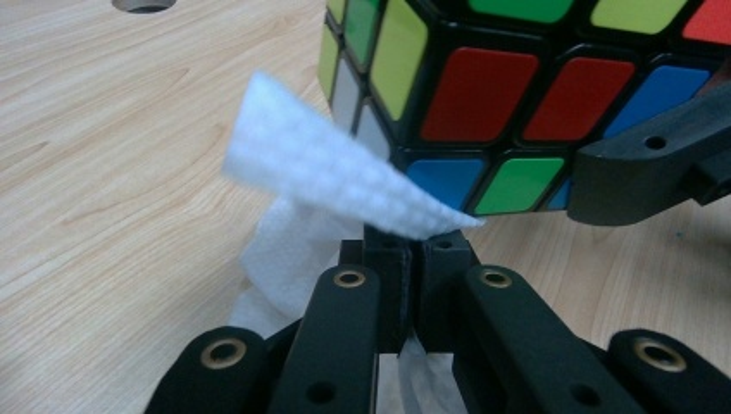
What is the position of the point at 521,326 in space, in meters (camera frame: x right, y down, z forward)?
(0.029, 0.022, 0.070)

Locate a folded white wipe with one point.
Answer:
(337, 169)

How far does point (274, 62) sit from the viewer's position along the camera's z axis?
279 millimetres

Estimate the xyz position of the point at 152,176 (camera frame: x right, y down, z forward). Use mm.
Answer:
(-116, -17, 203)

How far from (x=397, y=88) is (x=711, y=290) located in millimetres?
245

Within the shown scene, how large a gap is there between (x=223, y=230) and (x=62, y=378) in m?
0.084

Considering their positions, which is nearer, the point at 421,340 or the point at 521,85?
the point at 521,85

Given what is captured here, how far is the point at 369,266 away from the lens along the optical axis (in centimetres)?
9.6

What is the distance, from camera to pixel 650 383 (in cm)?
6.1

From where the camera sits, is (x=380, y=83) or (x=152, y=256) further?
(x=152, y=256)

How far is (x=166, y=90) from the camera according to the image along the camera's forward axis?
0.247m

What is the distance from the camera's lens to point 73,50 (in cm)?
26.1

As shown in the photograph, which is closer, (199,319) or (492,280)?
(492,280)

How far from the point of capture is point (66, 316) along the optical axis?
0.510 feet

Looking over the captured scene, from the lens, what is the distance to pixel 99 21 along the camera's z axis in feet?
0.940

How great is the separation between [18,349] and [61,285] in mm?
27

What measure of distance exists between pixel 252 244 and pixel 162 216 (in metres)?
0.049

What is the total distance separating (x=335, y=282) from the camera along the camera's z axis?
87mm
